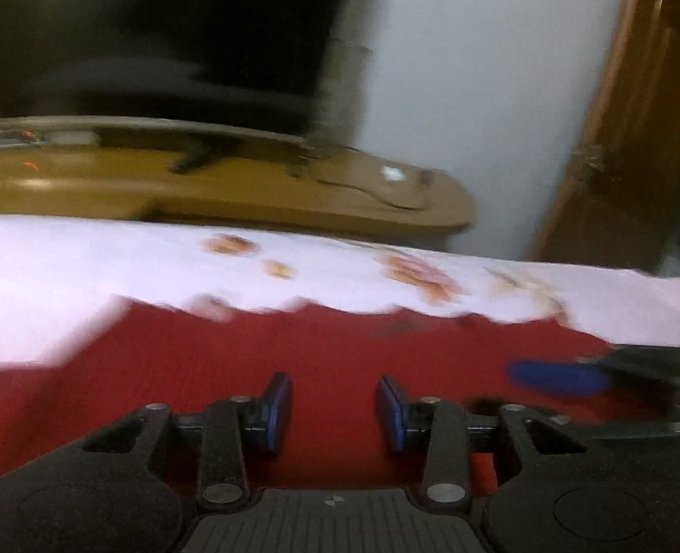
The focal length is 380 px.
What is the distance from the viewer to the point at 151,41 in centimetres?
47.4

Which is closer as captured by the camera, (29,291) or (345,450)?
(345,450)

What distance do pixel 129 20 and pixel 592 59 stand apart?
1357mm

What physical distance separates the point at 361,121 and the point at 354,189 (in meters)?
0.349

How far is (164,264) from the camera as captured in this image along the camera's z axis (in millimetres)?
215

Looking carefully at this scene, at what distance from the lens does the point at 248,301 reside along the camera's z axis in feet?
0.680

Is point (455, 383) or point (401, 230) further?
point (401, 230)

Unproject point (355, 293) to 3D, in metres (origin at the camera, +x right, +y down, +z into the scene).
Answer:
(0.010, 0.011, 0.243)

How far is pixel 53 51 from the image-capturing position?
0.412 metres

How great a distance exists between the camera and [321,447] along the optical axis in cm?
12.6

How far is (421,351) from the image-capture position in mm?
187

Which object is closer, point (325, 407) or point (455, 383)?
point (325, 407)

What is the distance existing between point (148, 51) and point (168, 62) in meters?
0.041

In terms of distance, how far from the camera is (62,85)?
1.498ft

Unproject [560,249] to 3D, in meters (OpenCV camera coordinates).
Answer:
(0.804, -0.104, 1.222)

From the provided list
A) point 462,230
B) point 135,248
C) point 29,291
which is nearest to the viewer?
point 29,291

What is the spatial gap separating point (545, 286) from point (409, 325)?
0.739ft

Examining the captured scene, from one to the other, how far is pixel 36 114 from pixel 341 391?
705mm

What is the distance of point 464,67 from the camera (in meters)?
0.903

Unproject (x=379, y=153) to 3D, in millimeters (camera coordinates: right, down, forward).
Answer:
(109, -336, 996)

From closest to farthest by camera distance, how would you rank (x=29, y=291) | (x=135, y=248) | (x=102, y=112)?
(x=29, y=291), (x=135, y=248), (x=102, y=112)

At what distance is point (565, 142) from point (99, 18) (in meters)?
1.378

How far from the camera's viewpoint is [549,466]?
0.203 ft
